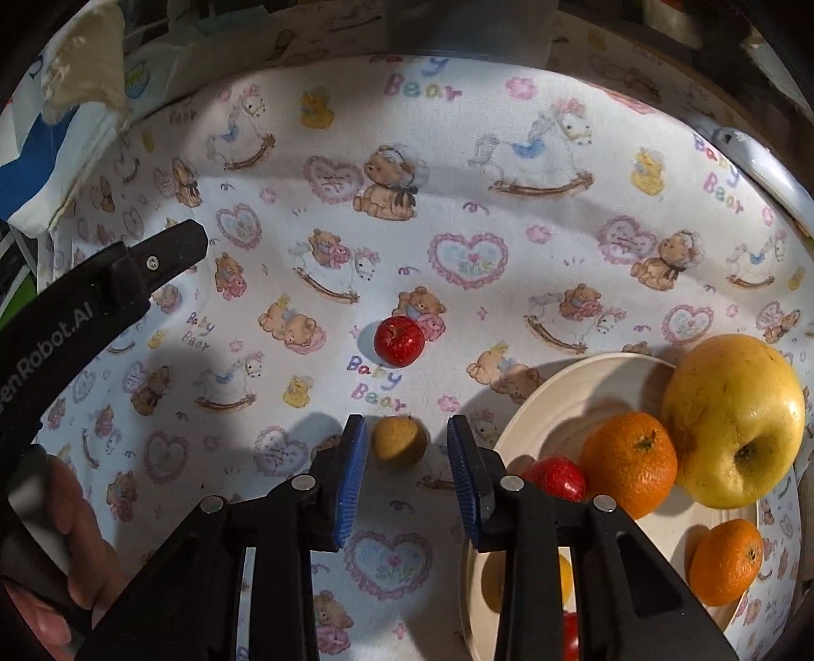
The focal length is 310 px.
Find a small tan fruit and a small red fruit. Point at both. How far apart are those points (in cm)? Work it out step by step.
Small tan fruit: at (400, 440), depth ≈ 12.2 cm
Small red fruit: at (400, 341), depth ≈ 15.5 cm
Offset in the image plane ≈ 4.0 cm
Depth offset = 15.5 − 12.2 = 3.3 cm
Distance = √(offset in the image plane² + depth offset²) = √(4.0² + 3.3²) = 5.2 cm
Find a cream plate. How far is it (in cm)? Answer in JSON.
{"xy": [540, 392], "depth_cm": 12.6}
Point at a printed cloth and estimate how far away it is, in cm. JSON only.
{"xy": [509, 204], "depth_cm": 11.2}
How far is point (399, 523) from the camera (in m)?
0.118
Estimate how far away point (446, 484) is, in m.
0.130
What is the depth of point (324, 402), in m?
0.154
